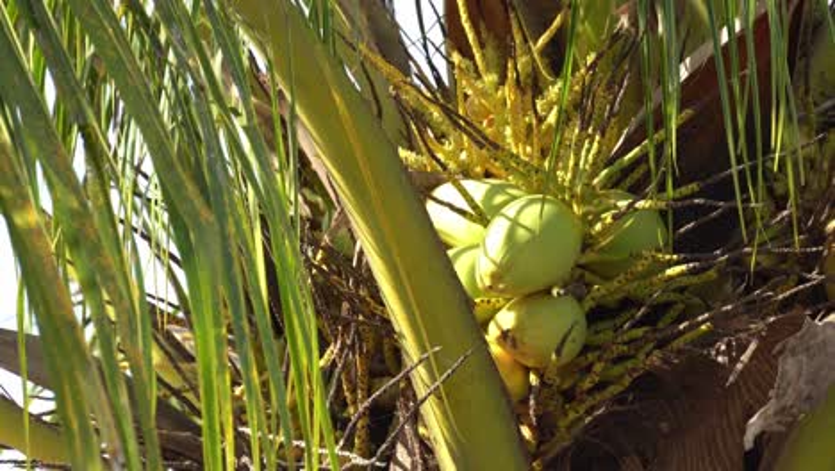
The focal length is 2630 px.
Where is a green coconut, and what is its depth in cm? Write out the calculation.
Location: (529, 247)
Endpoints: (482, 288), (570, 211)
Size in the image = √((570 − 482)² + (288 − 211)²) = 117 px
Real size ≈ 19.0 cm
Depth = focal length × real size / size in the image = 2630 × 19.0 / 117 = 427.1 cm
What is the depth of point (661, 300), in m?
4.377
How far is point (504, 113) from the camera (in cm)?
454.0
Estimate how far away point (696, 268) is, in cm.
433.1
